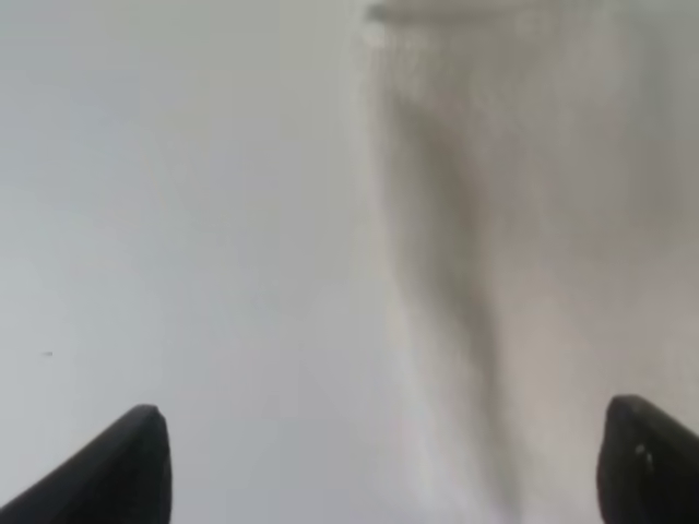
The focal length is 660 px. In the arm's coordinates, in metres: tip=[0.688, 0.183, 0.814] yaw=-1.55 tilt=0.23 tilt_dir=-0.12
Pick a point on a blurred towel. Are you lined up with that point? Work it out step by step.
Blurred towel: at (524, 274)
Going straight down, the gripper lands at: (358, 327)
Error right in the picture ≈ 0.047 m
Error up in the picture ≈ 0.016 m
Picture right, in the arm's axes = (cos(yaw), sin(yaw)) = (cos(-1.55), sin(-1.55)) = (0.021, -1.000)
Picture up, in the arm's axes = (-sin(yaw), cos(yaw)) = (1.000, 0.021)
Move = error right × picture right + error up × picture up = 0.047 × (0.021, -1.000) + 0.016 × (1.000, 0.021) = (0.017, -0.047) m
Goal = tip + move = (0.688, 0.183) + (0.017, -0.047) = (0.705, 0.136) m
Length of the move = √(0.017² + (-0.047)²) = 0.050 m
Lined up (within 0.02 m)? 0.050 ≥ 0.02, so no
